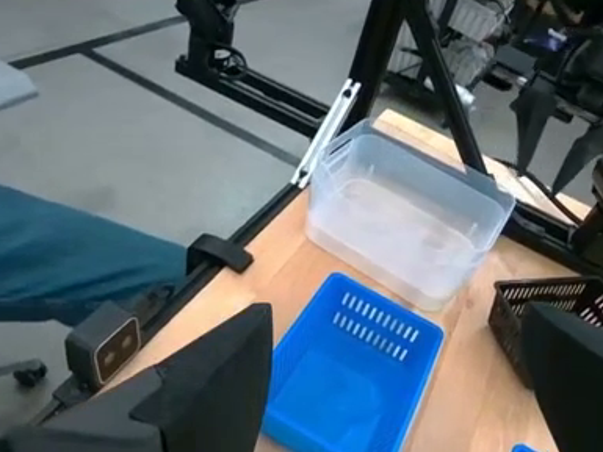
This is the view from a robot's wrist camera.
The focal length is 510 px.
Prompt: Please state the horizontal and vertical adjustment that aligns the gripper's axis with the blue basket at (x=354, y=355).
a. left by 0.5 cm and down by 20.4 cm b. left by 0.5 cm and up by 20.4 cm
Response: a

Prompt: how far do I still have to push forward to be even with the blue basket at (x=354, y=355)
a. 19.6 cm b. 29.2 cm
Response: b

